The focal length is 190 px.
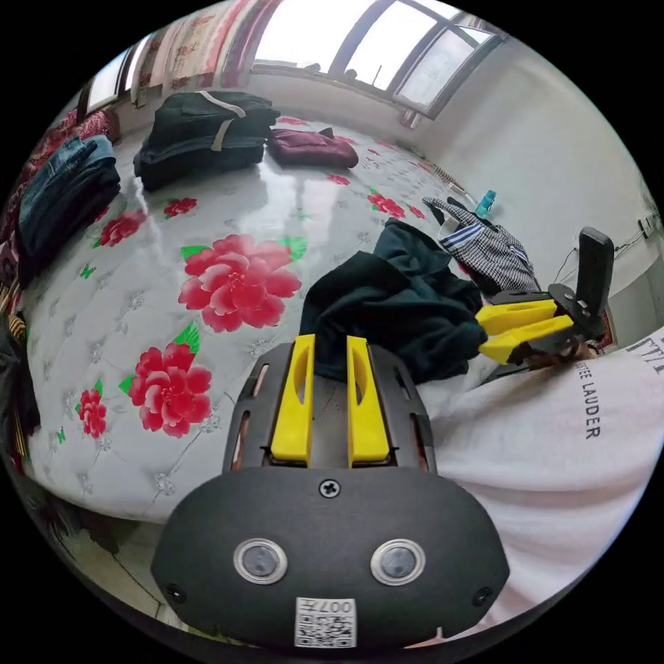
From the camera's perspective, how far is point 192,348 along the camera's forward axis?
0.227 metres

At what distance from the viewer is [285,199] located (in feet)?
1.280

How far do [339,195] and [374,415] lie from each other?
23.21 inches

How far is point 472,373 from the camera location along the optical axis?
395mm

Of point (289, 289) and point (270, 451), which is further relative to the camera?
point (289, 289)

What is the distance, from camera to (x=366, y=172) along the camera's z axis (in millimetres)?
611

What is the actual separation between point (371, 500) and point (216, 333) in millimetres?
274

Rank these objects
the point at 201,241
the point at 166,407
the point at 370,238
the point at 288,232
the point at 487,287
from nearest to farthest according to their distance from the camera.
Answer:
the point at 166,407 < the point at 201,241 < the point at 288,232 < the point at 370,238 < the point at 487,287

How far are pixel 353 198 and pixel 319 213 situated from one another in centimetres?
16.6

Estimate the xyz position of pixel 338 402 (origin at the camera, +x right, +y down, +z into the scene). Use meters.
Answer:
(0.005, 0.090, 0.264)

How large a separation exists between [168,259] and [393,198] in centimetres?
70.8

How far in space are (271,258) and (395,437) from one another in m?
0.337

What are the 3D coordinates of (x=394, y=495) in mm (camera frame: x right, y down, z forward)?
(17, 46, 44)

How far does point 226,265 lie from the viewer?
11.20 inches

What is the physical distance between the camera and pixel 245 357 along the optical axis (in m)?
0.249

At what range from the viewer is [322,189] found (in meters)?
0.457

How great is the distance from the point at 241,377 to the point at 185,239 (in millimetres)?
286

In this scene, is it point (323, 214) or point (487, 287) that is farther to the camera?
point (487, 287)

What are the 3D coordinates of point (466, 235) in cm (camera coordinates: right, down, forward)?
(50.3, -39.0, 58.1)

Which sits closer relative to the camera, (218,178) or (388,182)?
(218,178)

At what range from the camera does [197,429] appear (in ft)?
0.635

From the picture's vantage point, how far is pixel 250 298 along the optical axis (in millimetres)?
280

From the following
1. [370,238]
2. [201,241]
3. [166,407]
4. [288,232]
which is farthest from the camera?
[370,238]
